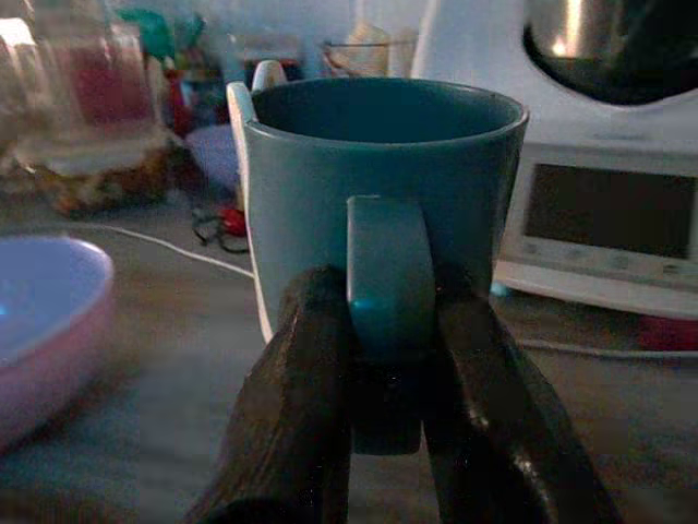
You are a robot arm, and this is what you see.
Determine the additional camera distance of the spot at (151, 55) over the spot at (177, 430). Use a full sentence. Along the depth axis, the spot at (151, 55) lies beyond the spot at (177, 430) by 30.4 cm.
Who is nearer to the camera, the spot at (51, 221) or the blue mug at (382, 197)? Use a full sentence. Of the two, the spot at (51, 221) and the blue mug at (382, 197), the one nearest the camera is the blue mug at (382, 197).
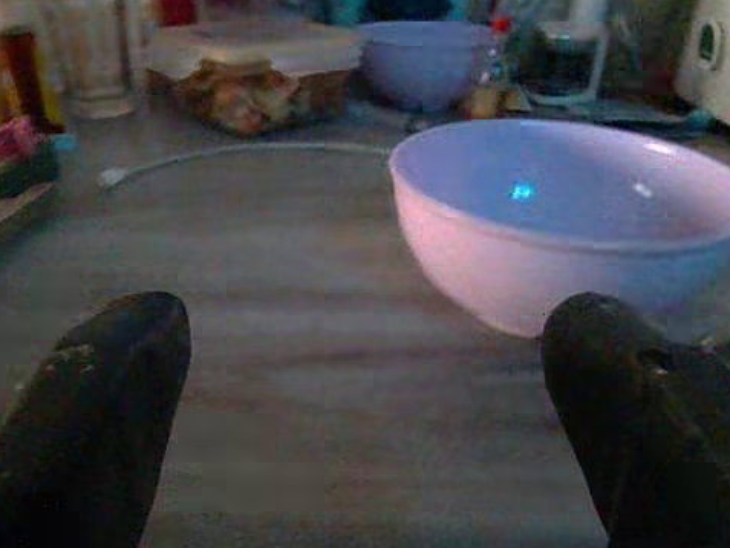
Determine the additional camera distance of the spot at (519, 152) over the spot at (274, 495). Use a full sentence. Along the depth axis, the spot at (519, 152) lies beyond the spot at (274, 495) by 11.9 cm.
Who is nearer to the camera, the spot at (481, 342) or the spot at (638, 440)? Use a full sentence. Of the two, the spot at (481, 342) and the spot at (638, 440), the one nearest the camera is the spot at (638, 440).
